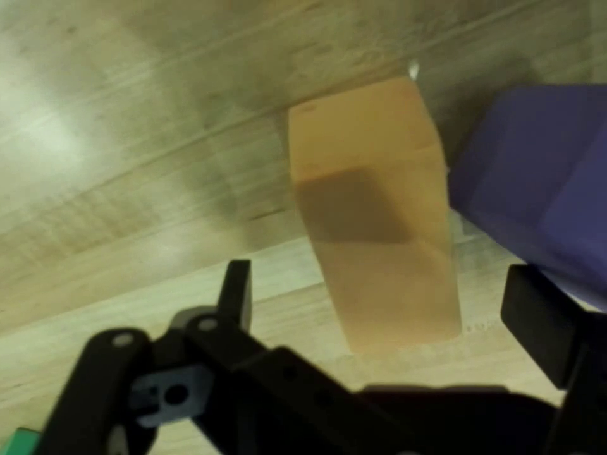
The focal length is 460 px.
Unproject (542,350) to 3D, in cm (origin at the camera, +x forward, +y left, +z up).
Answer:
(13.7, -7.0, -3.6)

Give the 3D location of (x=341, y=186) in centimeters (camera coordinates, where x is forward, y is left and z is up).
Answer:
(10.9, -0.9, 1.0)

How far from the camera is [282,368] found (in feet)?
0.30

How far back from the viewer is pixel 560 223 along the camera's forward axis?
4.37 inches

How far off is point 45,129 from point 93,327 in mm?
96

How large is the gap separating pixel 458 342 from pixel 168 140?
152 mm

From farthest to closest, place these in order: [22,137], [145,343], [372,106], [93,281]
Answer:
[93,281] → [22,137] → [372,106] → [145,343]

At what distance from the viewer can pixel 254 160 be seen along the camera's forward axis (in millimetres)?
154

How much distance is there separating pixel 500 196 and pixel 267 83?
0.243 ft

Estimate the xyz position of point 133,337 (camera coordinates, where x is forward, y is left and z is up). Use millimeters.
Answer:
(106, 39, -25)

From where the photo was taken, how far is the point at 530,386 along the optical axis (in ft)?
0.77

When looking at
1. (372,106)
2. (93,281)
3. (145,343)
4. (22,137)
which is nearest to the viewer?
(145,343)

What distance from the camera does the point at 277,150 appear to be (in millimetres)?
152

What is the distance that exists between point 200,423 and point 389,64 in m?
0.11

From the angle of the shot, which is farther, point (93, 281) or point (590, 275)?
point (93, 281)

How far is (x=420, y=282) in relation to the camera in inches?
5.07

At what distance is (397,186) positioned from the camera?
110 millimetres

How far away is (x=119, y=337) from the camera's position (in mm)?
104

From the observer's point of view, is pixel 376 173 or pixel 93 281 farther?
pixel 93 281

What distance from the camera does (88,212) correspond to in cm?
16.6

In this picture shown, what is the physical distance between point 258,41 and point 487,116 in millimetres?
71

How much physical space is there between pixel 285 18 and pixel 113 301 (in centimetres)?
13.4
